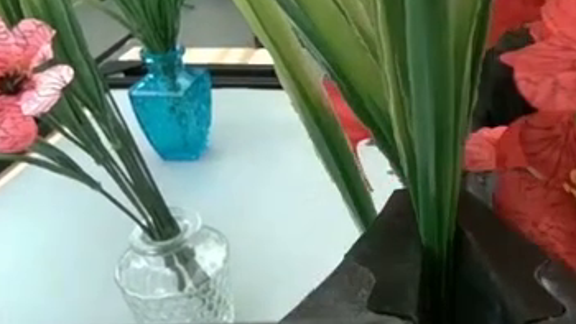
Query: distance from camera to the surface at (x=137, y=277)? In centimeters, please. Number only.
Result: 37.8
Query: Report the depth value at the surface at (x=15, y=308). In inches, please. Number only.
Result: 19.0
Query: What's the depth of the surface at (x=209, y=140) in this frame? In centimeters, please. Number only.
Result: 69.0
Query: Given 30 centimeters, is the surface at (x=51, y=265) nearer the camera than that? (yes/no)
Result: No.
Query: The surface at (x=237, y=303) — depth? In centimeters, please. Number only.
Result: 45.4
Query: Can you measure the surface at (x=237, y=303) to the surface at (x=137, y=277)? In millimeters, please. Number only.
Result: 104
